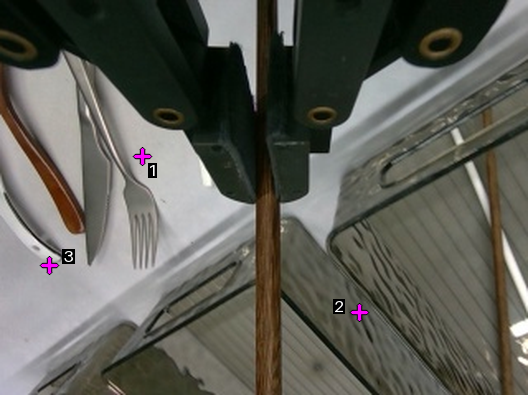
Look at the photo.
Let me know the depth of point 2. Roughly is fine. 243 mm
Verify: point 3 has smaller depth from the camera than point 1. no
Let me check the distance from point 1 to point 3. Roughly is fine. 149 mm
